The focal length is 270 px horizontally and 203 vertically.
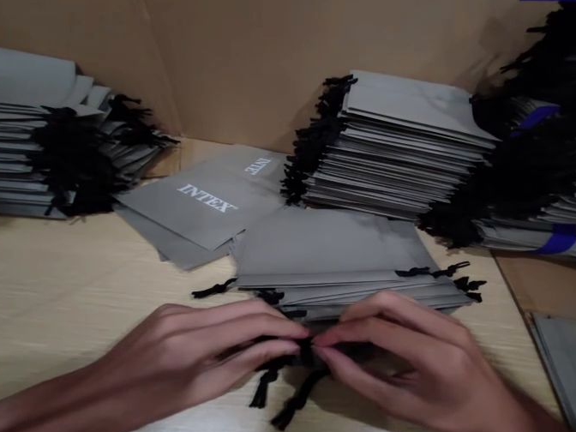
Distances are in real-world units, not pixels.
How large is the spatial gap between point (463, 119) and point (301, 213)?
0.904 feet

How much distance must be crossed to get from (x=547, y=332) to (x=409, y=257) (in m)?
0.17

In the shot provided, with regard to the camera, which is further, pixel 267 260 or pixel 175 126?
pixel 175 126

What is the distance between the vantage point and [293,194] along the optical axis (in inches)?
15.56

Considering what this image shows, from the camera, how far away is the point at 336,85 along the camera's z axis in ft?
1.33

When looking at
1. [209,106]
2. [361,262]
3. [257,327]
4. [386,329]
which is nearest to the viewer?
[386,329]

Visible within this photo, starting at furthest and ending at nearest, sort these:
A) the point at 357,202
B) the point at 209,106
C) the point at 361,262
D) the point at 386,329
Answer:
the point at 209,106, the point at 357,202, the point at 361,262, the point at 386,329

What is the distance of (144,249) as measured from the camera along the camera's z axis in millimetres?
325

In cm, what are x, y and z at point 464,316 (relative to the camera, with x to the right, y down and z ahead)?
(19.1, 14.5, 25.3)

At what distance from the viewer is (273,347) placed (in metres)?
0.19

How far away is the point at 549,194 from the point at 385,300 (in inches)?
9.11

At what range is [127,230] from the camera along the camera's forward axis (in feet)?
1.14

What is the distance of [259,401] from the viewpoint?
194mm

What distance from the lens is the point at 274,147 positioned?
530mm

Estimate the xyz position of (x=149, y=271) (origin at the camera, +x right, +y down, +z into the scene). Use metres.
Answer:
(-0.140, 0.078, 0.303)

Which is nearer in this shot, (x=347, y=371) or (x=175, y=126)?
(x=347, y=371)

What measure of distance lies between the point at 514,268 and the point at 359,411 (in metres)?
0.30

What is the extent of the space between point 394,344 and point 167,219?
316mm

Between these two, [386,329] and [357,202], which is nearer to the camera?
[386,329]

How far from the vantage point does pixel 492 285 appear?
0.29 metres

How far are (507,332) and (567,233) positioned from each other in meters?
0.17

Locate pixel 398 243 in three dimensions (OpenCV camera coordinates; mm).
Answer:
(145, 47, 329)

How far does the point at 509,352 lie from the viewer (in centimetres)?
21.8
